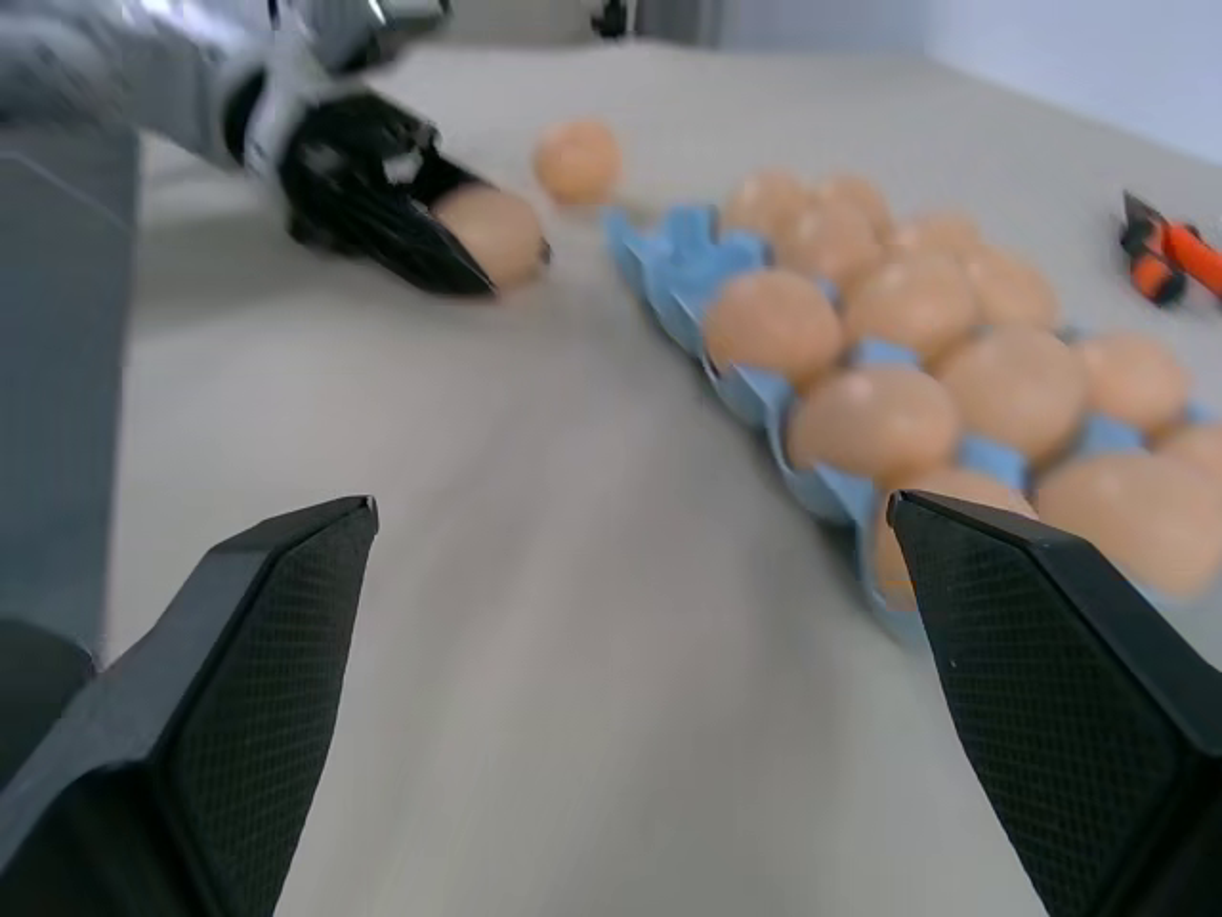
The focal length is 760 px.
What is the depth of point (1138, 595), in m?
0.069
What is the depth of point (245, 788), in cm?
6.4
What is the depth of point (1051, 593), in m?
0.070
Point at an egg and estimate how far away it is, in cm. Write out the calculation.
Pixel: (770, 319)
Endpoints: (710, 309), (843, 344)
Size in pixels = √((843 − 710)² + (344 − 309)²) = 138 px
True size ≈ 4.4 cm
Distance = focal length × true size ÷ size in pixels = 760 × 4.4 ÷ 138 = 24.2 cm
